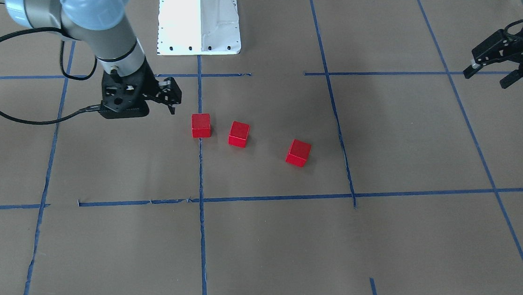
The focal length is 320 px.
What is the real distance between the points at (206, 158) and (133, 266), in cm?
32.8
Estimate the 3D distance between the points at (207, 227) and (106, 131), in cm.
39.0
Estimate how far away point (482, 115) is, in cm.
98.2
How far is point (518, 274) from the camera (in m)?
0.789
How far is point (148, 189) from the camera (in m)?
0.842
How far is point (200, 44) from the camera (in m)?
1.005
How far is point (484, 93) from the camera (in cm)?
101.9
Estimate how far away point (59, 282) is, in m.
0.743
